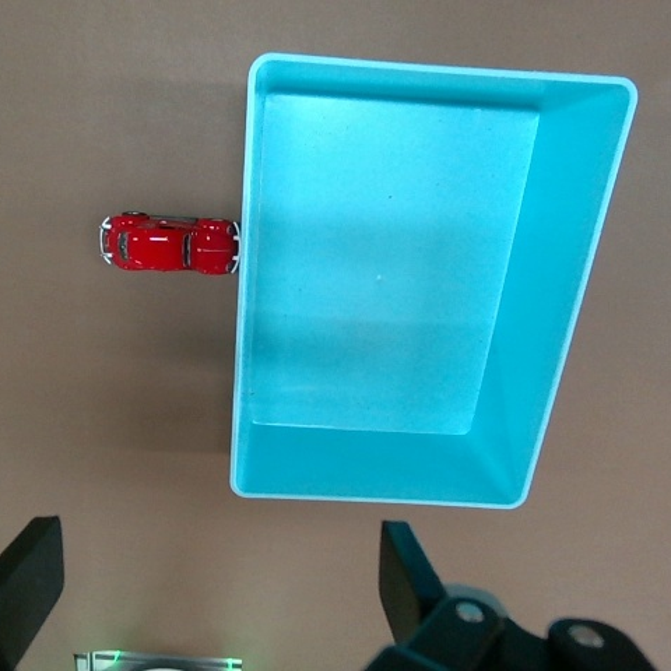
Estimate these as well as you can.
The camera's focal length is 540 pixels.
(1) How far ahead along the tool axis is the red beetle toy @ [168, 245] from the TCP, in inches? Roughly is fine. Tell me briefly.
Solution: 11 in or so.
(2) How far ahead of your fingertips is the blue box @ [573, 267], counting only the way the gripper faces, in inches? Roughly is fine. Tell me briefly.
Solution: 9 in forward.
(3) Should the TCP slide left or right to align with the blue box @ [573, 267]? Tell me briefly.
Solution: Right, that's it.
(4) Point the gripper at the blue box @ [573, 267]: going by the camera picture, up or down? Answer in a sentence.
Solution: Move up in the image.
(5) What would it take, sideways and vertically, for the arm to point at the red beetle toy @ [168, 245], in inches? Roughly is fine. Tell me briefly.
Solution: Roughly 2 in left and 4 in up.
